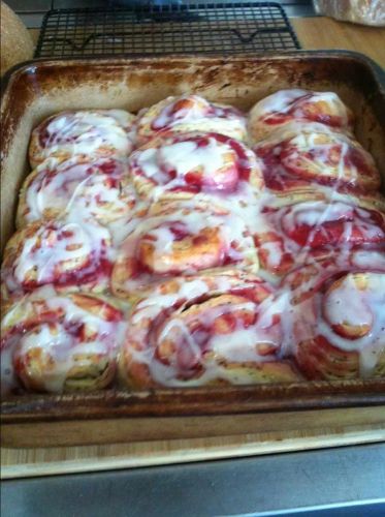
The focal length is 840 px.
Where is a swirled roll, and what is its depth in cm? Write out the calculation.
Location: (206, 335)
Opposite edges: (124, 341), (281, 327)
Span in the image = √((281 − 124)² + (341 − 327)²) = 158 px
Actual span ≈ 9.5 cm
Distance = focal length × actual span ÷ span in the image = 840 × 9.5 ÷ 158 = 50.5 cm
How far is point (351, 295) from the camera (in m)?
0.506
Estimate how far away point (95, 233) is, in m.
0.560
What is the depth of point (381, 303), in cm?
50.5
